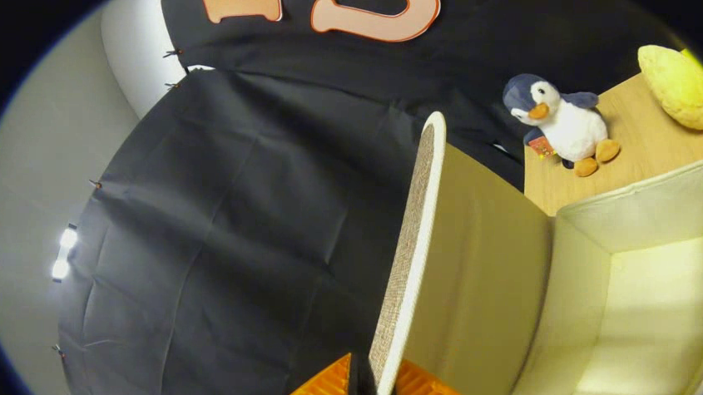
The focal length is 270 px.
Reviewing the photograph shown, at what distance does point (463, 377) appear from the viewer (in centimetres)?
12.6

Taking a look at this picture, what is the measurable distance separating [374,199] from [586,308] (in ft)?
2.09

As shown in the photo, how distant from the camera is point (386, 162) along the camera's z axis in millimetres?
846

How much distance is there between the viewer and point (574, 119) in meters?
0.31

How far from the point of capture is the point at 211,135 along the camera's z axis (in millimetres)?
825

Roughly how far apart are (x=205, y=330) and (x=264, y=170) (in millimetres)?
534

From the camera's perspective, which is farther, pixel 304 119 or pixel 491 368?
pixel 304 119

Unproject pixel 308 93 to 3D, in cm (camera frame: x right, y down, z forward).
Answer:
(-15.3, -42.1, 88.8)

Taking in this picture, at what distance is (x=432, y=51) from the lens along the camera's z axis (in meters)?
0.61

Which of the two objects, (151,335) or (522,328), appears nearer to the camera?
(522,328)

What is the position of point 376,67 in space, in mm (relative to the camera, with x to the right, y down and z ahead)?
(67, -468, 760)

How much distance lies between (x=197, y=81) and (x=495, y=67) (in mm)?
1112

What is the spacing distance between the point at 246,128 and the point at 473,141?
75.1 centimetres

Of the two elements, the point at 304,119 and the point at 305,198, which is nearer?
the point at 305,198

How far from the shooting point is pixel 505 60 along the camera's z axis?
521 mm

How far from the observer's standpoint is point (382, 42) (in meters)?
0.64

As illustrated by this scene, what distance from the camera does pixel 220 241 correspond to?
665 millimetres
